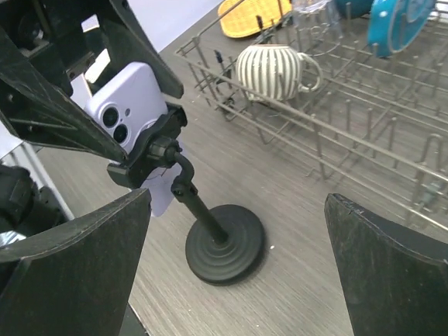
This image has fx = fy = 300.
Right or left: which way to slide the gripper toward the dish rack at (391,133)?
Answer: Right.
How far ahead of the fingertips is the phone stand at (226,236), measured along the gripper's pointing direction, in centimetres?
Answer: 9.9 cm.
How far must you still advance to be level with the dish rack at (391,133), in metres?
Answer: 0.231 m.
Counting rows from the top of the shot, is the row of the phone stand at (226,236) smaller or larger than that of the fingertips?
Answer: Larger.
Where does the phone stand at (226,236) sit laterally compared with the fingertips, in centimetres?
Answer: Left by 1.8 cm.
